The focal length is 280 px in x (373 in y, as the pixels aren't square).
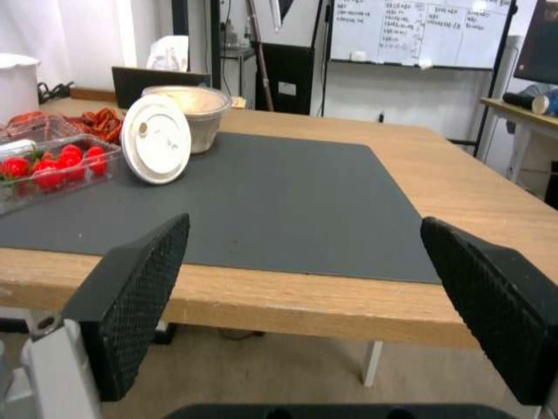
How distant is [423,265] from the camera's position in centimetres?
28.6

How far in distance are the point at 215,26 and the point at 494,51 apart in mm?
2422

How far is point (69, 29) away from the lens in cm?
74.3

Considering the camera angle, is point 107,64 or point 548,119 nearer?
point 107,64

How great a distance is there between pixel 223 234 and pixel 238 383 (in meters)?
0.847

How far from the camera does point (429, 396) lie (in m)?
1.034

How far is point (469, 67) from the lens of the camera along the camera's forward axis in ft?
7.903

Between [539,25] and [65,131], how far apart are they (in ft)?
4.953

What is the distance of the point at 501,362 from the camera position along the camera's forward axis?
81 millimetres

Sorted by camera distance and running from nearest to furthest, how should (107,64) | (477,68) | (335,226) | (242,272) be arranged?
(242,272)
(335,226)
(107,64)
(477,68)

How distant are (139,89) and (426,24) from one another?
2422 mm

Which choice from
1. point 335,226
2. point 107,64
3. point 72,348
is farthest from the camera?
point 107,64

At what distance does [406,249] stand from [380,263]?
0.044 m

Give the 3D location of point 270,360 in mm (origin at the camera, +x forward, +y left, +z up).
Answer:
(1105, 30, -439)

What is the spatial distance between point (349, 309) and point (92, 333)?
19.9cm

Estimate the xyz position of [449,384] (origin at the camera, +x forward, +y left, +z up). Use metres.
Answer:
(1.073, -0.660, -0.499)

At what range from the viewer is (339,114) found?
9.338 ft

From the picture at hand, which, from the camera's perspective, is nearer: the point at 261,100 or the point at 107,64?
the point at 107,64

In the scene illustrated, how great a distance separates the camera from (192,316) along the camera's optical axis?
0.232 metres

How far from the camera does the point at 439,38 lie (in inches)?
91.63

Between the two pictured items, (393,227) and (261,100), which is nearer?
(393,227)

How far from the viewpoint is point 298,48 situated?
2.563 m

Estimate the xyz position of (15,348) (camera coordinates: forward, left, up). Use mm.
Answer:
(1059, 989, -386)
